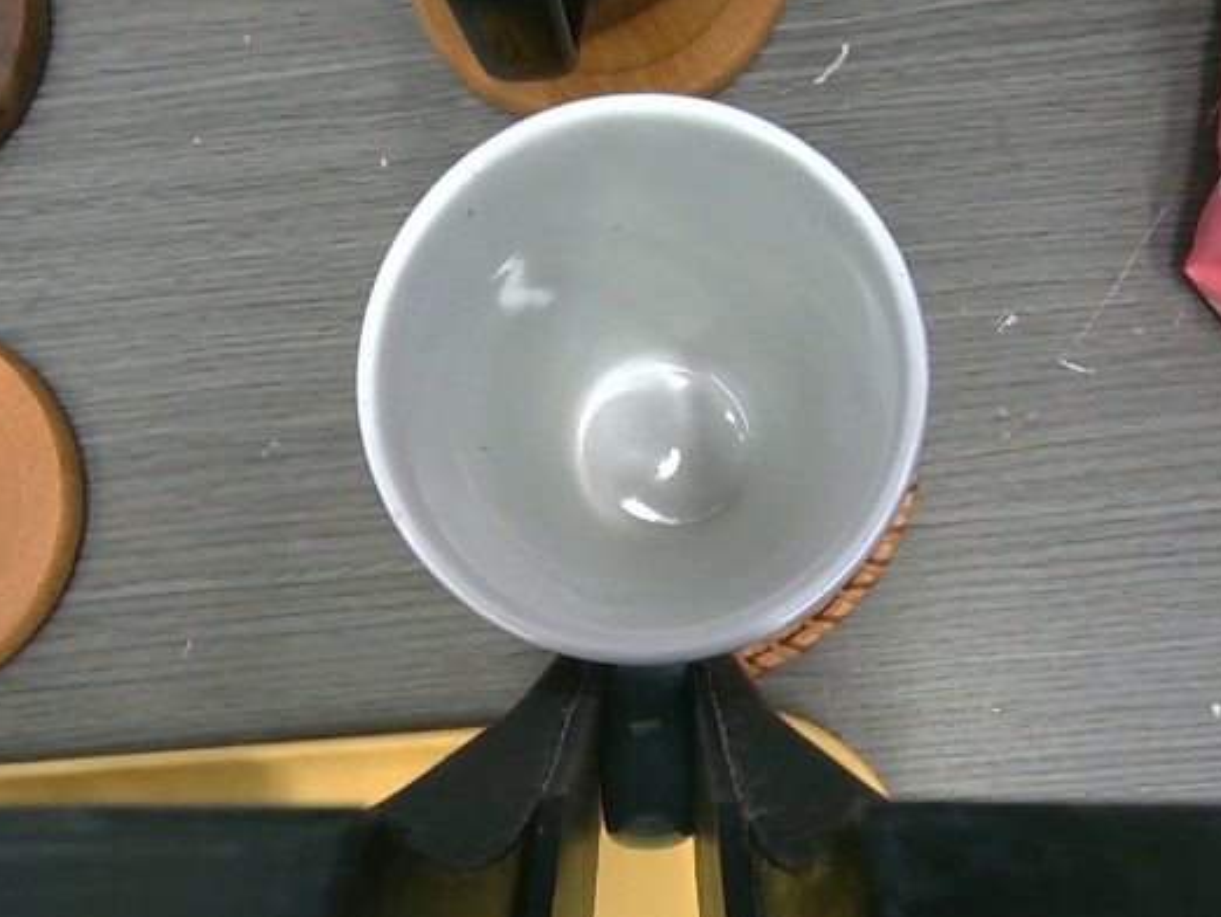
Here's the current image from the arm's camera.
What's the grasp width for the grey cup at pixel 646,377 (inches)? 2.7 inches or so.
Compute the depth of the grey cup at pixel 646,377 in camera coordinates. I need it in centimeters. It's 15.3 centimeters away.
